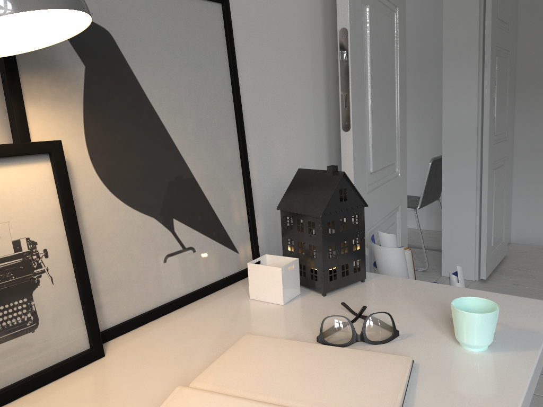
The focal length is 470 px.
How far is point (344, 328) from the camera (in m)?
0.724
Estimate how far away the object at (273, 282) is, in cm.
92.3
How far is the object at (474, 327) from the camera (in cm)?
69.2
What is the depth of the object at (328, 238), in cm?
97.3
